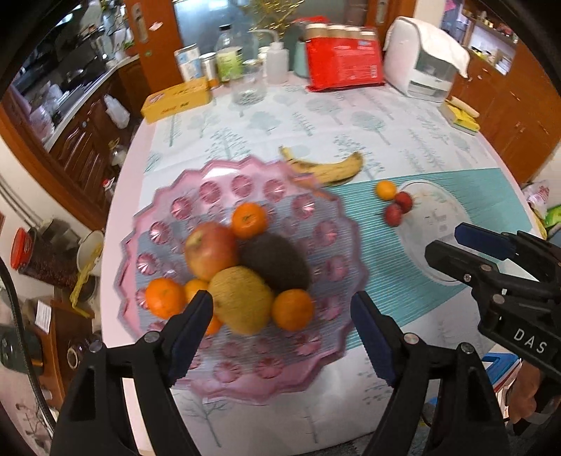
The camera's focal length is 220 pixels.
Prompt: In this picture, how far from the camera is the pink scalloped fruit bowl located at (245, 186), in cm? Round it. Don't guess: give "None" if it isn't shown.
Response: approximately 28 centimetres

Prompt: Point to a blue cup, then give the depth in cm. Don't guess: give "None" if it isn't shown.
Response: None

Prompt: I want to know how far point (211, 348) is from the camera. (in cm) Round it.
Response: approximately 20 centimetres

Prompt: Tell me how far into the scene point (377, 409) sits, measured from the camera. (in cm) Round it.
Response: approximately 19 centimetres

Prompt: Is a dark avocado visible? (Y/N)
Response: Y

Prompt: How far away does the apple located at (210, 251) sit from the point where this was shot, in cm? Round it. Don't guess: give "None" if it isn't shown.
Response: approximately 22 centimetres

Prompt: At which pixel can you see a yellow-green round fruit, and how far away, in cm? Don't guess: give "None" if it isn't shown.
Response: (242, 298), 18 centimetres

